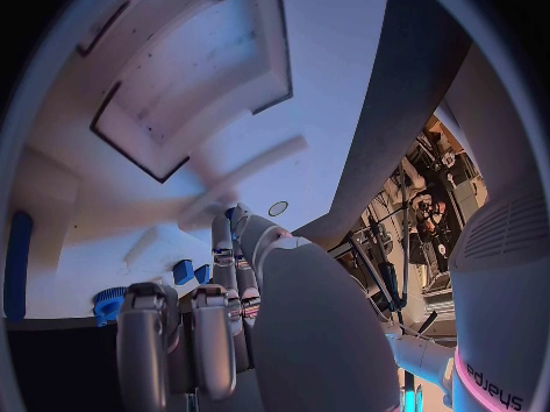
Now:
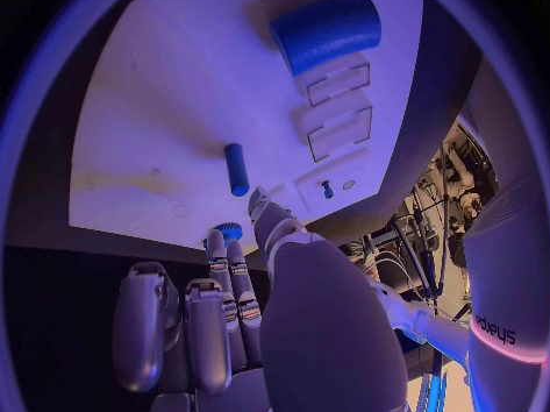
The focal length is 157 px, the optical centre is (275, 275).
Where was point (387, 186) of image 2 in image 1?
[341, 203]
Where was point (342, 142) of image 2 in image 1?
[223, 119]
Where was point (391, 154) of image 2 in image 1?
[348, 152]
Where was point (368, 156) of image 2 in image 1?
[307, 156]
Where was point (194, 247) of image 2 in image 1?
[90, 315]
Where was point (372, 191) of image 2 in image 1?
[323, 211]
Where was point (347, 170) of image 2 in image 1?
[269, 185]
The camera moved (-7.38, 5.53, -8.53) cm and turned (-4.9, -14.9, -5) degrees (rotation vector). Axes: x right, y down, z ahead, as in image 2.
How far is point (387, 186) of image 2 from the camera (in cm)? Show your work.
Match in image 1: (341, 203)
Lens distortion: too large to triangulate
Depth by eye ≈ 28.3 cm
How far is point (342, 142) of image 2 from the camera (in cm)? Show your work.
Match in image 1: (223, 119)
Lens distortion: too large to triangulate
Depth by eye ≈ 13.4 cm
